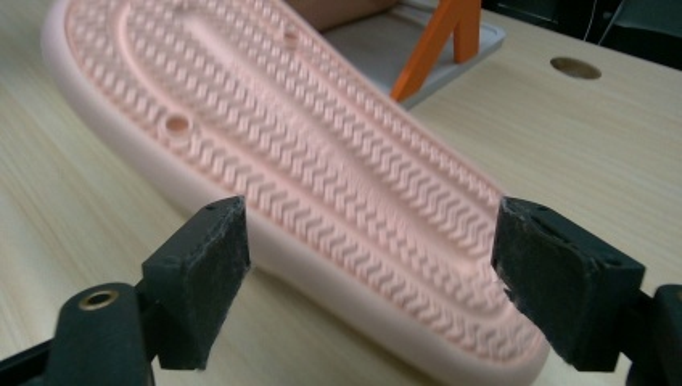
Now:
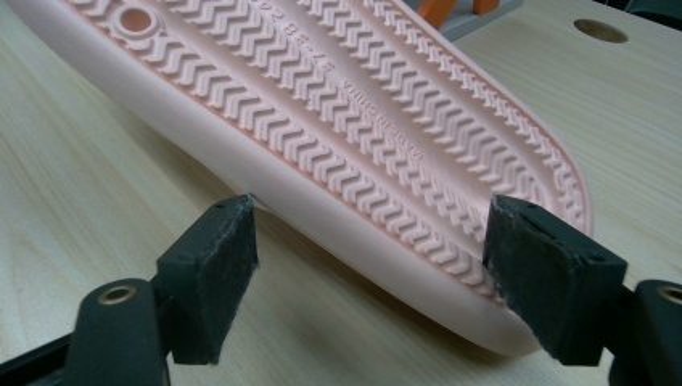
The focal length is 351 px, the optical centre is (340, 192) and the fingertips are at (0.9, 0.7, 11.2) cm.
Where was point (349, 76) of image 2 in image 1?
[347, 162]
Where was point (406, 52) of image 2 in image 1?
[392, 139]
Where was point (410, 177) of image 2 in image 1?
[400, 245]
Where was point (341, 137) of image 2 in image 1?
[341, 214]
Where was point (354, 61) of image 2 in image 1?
[350, 150]
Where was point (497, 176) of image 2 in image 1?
[473, 240]
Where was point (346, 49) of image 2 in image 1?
[343, 140]
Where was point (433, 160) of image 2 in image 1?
[418, 228]
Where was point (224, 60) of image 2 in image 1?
[247, 154]
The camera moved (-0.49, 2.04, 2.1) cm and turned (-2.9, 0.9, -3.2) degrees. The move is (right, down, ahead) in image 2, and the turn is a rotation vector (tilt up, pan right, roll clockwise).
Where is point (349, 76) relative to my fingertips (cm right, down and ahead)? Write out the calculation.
In image 1: (347, 162)
Lens distortion: small
With the camera's turn undone = (347, 162) rotated by (2.9, -0.9, 3.2) degrees = (344, 144)
Shift in y = 144 − 76 = 68 px
Pixels from centre = 144 − 192 = -48 px
Depth = (focal length × move down − pixels from centre × move ahead) / shift = (351 × 2.04 − (-48) × 2.1) / 68 = (716.04 − (-100.8)) / 68 = 816.84 / 68 = 12.0 cm
Right of the camera = (x − centre x) × depth / focal length = (349 − 340) × 12.0 / 351 = 0.3 cm
Down from the camera = (y − centre y) × depth / focal length = (76 − 192) × 12.0 / 351 = -4.0 cm
From the fingertips = (right, down, depth) − fingertips = (0.3, -4.0, 12.0) − (0.9, 0.7, 11.2) = (-0.6, -4.7, 0.8) cm
Would the fingertips close on that exact spot? no
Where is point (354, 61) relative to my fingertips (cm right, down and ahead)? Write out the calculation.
In image 1: (350, 150)
Lens distortion: small
With the camera's turn undone = (350, 150) rotated by (2.9, -0.9, 3.2) degrees = (347, 132)
Shift in y = 132 − 61 = 71 px
Pixels from centre = 132 − 192 = -60 px
Depth = (focal length × move down − pixels from centre × move ahead) / shift = (351 × 2.04 − (-60) × 2.1) / 71 = (716.04 − (-126)) / 71 = 842.04 / 71 = 11.9 cm
Right of the camera = (x − centre x) × depth / focal length = (354 − 340) × 11.9 / 351 = 0.5 cm
Down from the camera = (y − centre y) × depth / focal length = (61 − 192) × 11.9 / 351 = -4.4 cm
From the fingertips = (right, down, depth) − fingertips = (0.5, -4.4, 11.9) − (0.9, 0.7, 11.2) = (-0.4, -5.1, 0.7) cm
Would the fingertips close on that exact spot? no
